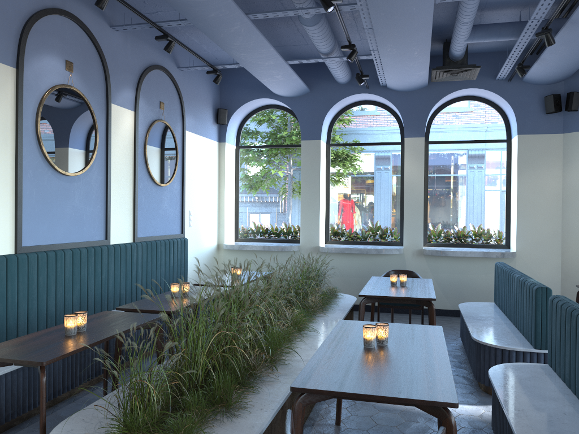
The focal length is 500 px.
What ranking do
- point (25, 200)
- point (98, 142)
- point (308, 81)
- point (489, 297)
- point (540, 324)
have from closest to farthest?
point (540, 324), point (25, 200), point (98, 142), point (489, 297), point (308, 81)

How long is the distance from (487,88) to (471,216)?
6.40 ft

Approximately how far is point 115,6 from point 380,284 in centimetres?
418

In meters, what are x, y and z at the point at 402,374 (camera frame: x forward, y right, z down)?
(2.37, 0.53, 0.74)

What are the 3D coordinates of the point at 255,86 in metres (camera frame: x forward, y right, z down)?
(8.22, -0.56, -2.14)

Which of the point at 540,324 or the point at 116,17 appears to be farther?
the point at 116,17

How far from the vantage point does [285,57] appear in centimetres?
768

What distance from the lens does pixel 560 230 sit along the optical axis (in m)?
7.10

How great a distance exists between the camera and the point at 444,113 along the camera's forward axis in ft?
26.1

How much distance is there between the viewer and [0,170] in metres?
4.00

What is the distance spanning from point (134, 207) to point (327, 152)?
3.66 m

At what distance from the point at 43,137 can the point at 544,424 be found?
432cm

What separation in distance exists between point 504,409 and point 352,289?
5.08 meters

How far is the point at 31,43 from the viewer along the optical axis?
4.30 metres

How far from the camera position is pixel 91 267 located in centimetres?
501

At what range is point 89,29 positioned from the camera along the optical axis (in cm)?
500

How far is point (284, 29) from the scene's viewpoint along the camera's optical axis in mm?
6503

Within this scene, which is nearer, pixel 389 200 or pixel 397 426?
pixel 397 426

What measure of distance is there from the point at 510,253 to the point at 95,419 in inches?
241

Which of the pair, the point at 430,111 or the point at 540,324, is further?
the point at 430,111

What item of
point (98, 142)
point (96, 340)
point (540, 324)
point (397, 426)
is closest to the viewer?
point (96, 340)

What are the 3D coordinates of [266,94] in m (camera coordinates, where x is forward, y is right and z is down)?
(8.17, -0.37, -2.00)

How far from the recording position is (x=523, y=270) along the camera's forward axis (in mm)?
7224
